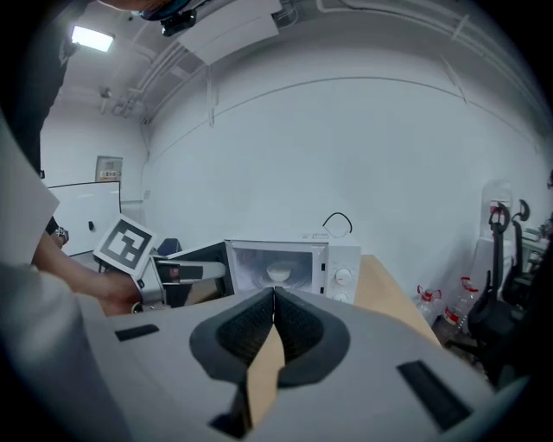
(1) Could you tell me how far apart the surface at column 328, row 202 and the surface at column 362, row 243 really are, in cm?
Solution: Approximately 35.1 cm.
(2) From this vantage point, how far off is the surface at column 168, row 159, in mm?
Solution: Roughly 1308 mm.
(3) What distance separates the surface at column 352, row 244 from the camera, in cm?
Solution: Somewhere near 27.4 cm.
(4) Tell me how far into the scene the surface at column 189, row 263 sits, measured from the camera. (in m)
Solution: It's 0.164 m away.
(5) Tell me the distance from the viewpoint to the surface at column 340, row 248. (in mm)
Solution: That's 274 mm.
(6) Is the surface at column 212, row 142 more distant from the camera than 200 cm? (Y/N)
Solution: N
